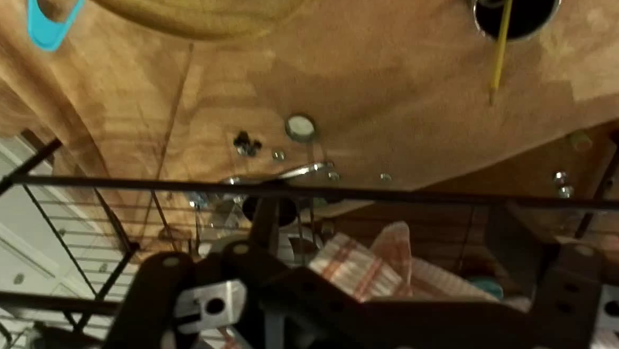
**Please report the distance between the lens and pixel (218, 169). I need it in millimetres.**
630 mm.

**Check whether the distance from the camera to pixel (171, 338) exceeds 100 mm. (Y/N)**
N.

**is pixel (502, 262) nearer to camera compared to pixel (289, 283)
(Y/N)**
N.

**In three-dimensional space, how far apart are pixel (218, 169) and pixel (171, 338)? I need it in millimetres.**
The distance is about 561 mm.

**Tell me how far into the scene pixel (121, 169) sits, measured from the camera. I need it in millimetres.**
It's about 653 mm away.

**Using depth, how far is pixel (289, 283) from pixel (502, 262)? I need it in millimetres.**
About 94 mm.

